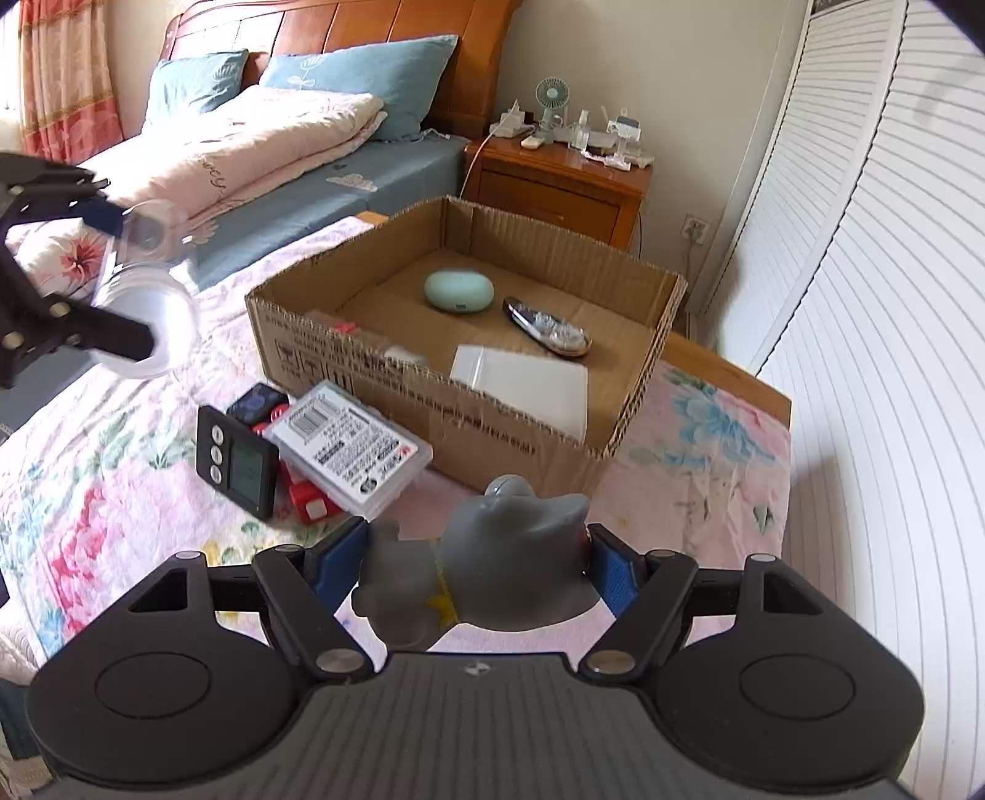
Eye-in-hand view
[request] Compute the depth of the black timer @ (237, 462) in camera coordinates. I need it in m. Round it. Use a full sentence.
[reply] The distance between the lens and the black timer @ (237, 462) is 0.24 m.
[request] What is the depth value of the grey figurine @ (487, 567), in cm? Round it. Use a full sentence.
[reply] The distance from the camera to the grey figurine @ (487, 567) is 11 cm.
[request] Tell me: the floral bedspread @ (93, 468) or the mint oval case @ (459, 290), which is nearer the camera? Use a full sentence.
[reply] Of the floral bedspread @ (93, 468) and the mint oval case @ (459, 290), nearest the camera position is the floral bedspread.
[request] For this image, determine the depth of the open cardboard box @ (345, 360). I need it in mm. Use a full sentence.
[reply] The camera is separated from the open cardboard box @ (345, 360) by 257 mm.
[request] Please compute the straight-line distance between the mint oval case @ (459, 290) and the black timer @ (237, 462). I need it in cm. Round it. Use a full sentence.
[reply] The distance of the mint oval case @ (459, 290) from the black timer @ (237, 462) is about 22 cm.
